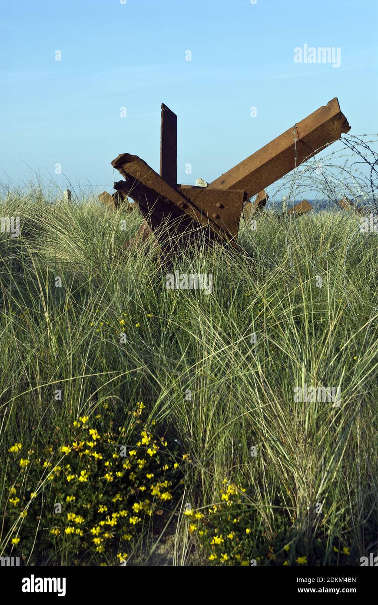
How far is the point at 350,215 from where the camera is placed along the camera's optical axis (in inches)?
259

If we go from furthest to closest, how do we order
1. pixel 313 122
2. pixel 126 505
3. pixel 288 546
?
pixel 313 122 → pixel 126 505 → pixel 288 546

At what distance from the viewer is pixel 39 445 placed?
271 cm

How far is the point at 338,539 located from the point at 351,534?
6 cm

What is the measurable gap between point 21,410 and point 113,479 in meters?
0.68

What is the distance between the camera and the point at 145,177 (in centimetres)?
474

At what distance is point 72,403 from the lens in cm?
281

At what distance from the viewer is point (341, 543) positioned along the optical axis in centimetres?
221

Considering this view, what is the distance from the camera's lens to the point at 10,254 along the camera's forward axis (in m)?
5.66

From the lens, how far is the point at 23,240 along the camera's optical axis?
598 cm

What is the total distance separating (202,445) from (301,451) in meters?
0.55

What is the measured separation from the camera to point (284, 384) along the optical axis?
2.72 metres

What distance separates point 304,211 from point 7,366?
9.57m

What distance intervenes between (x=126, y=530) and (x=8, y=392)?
1.03 meters

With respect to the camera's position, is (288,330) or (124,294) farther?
(124,294)

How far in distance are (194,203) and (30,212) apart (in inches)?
114

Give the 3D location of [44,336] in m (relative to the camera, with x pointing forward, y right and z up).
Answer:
(3.30, -0.89, -0.21)

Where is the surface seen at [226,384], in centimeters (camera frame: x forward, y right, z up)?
(282, 20, -43)

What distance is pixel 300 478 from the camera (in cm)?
230

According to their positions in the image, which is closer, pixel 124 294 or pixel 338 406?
pixel 338 406

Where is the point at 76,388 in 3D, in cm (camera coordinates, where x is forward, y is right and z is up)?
(282, -59, -46)

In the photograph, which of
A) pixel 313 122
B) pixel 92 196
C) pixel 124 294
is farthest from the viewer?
pixel 92 196

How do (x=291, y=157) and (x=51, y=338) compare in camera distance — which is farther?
(x=291, y=157)
